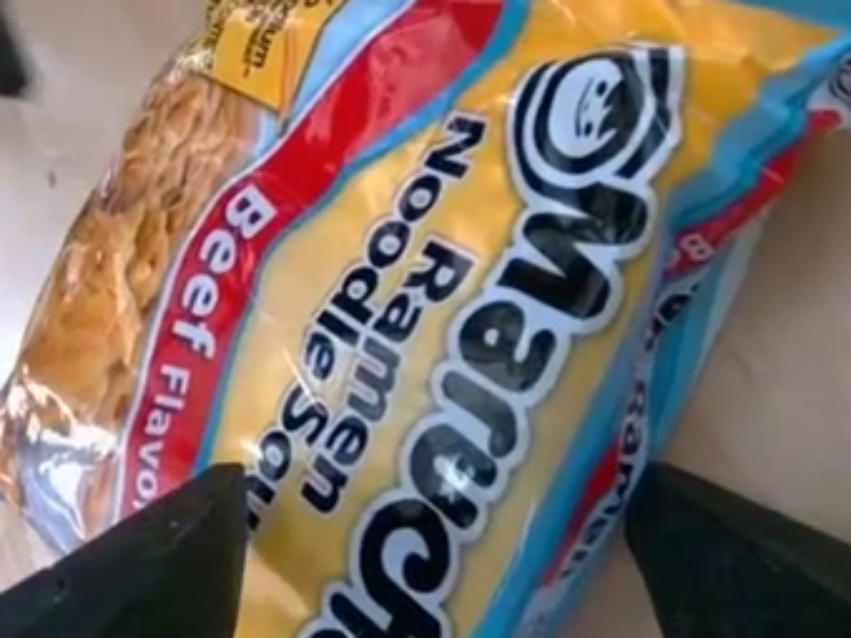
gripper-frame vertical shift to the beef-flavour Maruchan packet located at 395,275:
1in up.
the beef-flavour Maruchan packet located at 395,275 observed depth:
4in.
